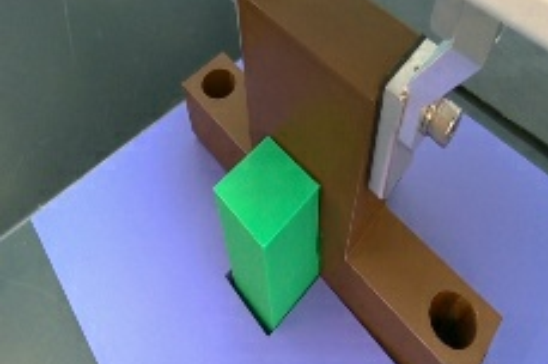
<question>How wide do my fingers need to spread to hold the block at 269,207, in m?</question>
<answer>approximately 0.039 metres</answer>
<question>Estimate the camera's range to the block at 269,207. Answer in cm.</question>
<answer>approximately 14.1 centimetres</answer>
